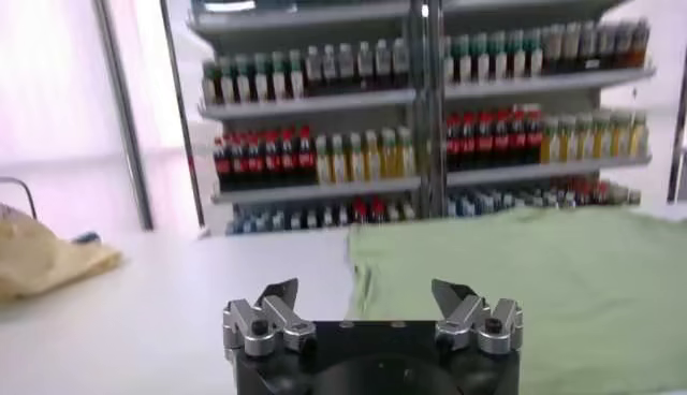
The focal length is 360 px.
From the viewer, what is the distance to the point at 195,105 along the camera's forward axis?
4.655ft

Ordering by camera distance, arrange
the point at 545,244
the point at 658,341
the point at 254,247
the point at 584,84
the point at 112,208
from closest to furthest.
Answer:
the point at 658,341
the point at 545,244
the point at 254,247
the point at 584,84
the point at 112,208

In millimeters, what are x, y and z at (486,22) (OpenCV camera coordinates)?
(658, -832, 1615)

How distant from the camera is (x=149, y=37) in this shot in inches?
84.74

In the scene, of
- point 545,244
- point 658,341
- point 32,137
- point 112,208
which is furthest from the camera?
point 112,208

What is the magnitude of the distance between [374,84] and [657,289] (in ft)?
4.079

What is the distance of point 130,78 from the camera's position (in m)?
2.086

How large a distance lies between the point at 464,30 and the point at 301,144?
3.148ft

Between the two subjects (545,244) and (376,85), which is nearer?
(545,244)

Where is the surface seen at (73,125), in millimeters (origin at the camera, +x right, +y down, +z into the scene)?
(-1518, -439, 1969)

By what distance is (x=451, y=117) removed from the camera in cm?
153.9

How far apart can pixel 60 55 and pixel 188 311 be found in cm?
214.2

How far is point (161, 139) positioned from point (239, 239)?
188.0cm

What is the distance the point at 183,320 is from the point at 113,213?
2.099m

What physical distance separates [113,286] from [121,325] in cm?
13.5

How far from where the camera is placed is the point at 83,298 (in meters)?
0.500

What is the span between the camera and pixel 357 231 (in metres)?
0.685

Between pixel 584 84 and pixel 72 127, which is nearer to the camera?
pixel 584 84

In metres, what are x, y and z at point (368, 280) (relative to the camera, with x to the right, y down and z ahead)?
(0.035, 0.107, 0.491)

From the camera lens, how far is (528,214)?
0.696 m

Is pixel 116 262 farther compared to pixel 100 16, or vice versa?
pixel 100 16

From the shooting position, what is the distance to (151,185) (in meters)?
2.226

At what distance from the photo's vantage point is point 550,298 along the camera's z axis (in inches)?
16.14
